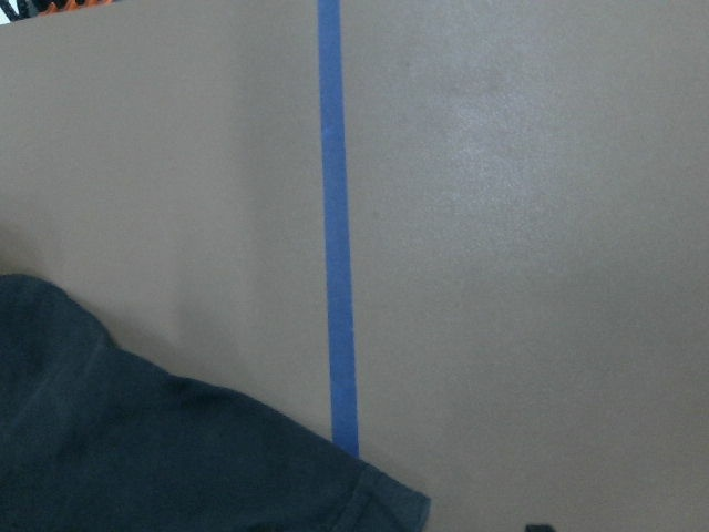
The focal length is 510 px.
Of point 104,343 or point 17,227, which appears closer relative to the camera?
point 104,343

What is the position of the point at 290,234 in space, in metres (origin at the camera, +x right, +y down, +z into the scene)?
(-0.027, -0.012, 0.210)

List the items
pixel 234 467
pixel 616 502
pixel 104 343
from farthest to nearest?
pixel 104 343 → pixel 234 467 → pixel 616 502

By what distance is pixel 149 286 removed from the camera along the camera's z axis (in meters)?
0.216

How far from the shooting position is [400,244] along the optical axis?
0.657 feet

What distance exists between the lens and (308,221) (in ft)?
0.687

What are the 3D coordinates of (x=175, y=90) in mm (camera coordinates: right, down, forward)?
(-83, -80, 235)

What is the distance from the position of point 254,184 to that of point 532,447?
148 mm

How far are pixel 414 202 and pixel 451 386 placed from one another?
7.2 centimetres

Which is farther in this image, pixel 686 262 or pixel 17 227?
pixel 17 227

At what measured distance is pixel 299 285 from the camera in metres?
0.204

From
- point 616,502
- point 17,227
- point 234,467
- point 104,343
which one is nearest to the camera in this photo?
point 616,502

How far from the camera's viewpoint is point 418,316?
0.193 meters

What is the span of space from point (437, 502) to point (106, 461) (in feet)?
0.423

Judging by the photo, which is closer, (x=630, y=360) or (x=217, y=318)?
(x=630, y=360)

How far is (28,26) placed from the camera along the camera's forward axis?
0.855 feet

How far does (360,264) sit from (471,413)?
69 millimetres

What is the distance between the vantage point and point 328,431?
7.48 inches

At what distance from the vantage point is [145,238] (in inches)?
8.72

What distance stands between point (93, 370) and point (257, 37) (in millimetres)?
162

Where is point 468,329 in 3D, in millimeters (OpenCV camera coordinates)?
(41, 24, 189)

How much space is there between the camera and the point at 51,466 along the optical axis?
205mm

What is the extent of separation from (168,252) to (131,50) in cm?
10.5
